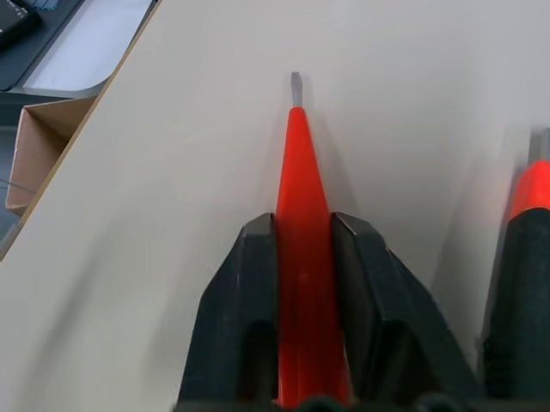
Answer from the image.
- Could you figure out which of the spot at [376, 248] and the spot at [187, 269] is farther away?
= spot at [187, 269]
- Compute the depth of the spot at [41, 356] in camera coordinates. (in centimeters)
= 9.2
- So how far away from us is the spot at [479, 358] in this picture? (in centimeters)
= 7.9
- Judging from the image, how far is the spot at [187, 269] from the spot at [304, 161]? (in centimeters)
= 4.7
